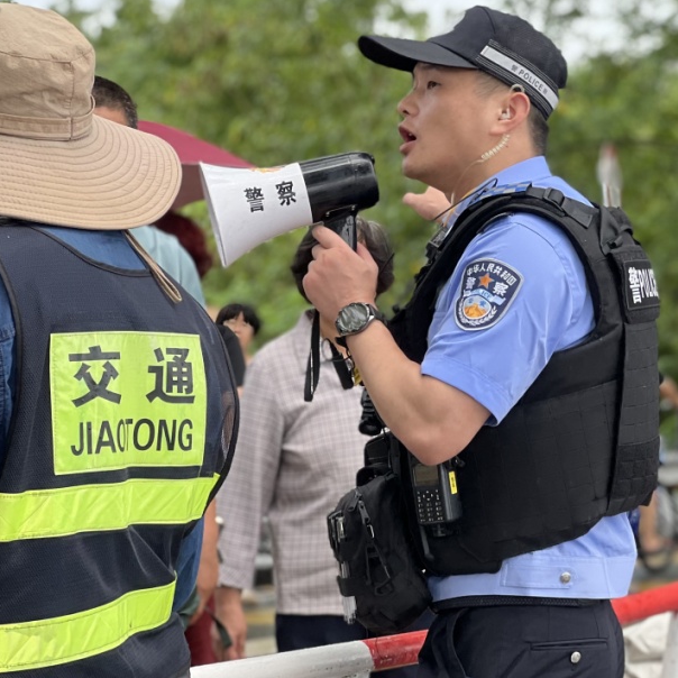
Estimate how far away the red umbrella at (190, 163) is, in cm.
435.2
